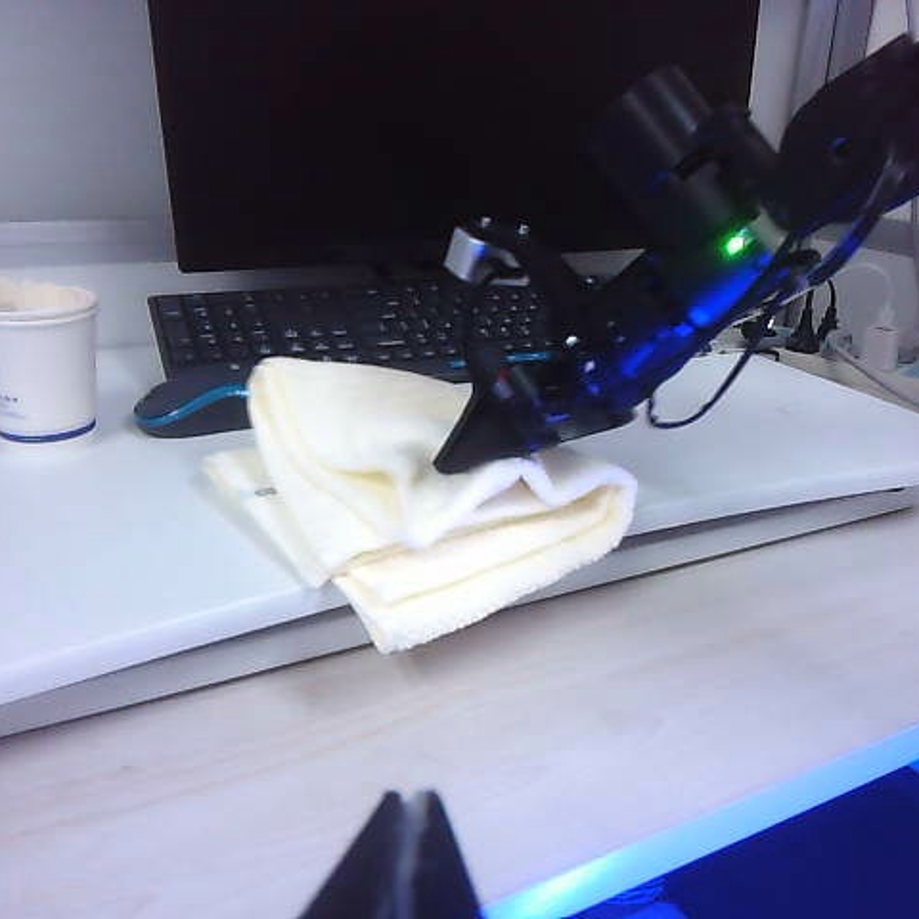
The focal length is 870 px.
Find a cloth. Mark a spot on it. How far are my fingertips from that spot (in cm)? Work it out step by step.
Where the fingertips would meet: pixel (415, 810), depth ≈ 9.5 cm
Cloth: pixel (427, 550), depth ≈ 41.3 cm
Ahead = object depth − fingertip depth = 41.3 − 9.5 = 31.8 cm
Right of the fingertips ≈ -2.6 cm
Down from the fingertips ≈ 0.4 cm
Total distance = √(ahead² + right² + down²) = √(31.8² + (-2.6)² + 0.4²) = 31.9 cm
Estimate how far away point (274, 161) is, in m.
0.676
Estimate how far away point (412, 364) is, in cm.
67.9
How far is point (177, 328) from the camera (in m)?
0.668
